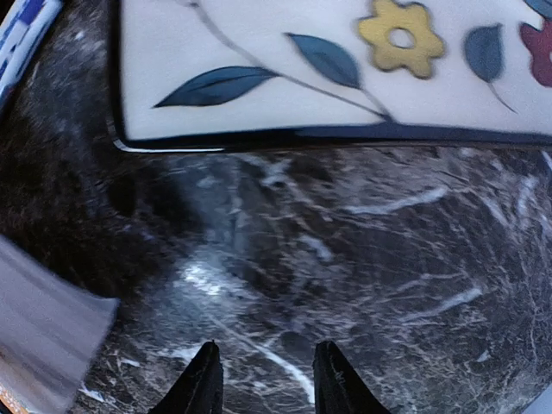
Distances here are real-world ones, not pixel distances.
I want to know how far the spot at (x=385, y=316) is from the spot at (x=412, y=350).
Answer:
0.027 m.
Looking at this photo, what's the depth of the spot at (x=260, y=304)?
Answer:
0.116 m.
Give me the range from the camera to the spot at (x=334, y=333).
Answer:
0.116 m.
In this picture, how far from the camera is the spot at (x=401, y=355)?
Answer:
0.116 m.
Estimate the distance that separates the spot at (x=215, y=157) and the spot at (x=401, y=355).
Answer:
0.120 m.
